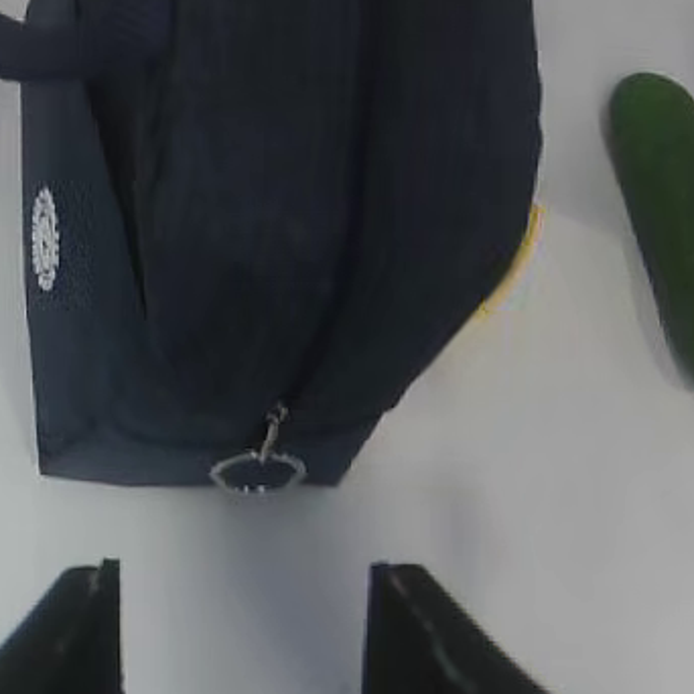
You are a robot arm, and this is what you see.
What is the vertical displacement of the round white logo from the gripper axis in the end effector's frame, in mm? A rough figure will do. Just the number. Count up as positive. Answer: 3
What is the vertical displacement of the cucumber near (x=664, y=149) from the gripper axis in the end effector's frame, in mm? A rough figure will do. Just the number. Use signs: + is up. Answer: 3
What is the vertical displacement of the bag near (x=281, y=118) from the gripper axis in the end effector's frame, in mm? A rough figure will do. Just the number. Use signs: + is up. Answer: 47
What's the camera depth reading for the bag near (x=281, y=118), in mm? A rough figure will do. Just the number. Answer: 218
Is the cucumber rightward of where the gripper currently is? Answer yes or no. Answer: yes
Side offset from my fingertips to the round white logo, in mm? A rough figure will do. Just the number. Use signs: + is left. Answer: 65
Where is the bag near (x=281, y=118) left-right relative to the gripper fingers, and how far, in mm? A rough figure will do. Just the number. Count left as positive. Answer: -9
